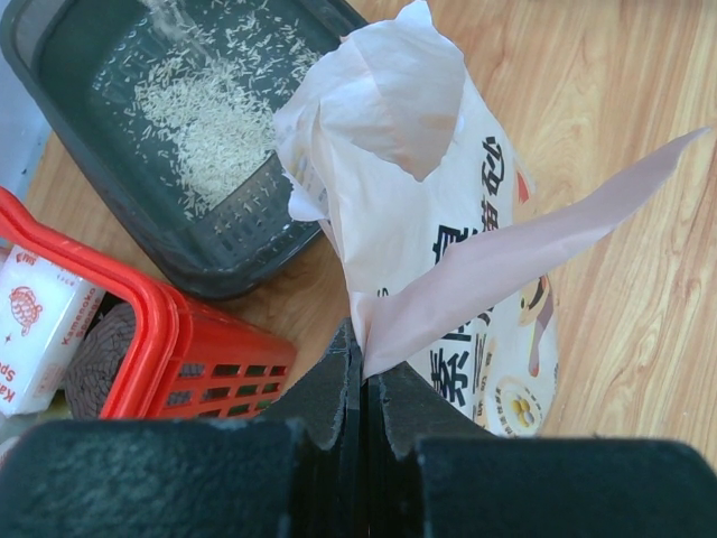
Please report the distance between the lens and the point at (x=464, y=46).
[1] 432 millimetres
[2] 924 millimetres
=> [1] 432 millimetres
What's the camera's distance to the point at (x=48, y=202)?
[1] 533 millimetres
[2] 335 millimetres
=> [1] 533 millimetres
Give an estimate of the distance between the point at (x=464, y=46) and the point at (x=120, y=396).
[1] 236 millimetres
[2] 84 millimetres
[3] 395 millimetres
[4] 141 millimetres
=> [3] 395 millimetres
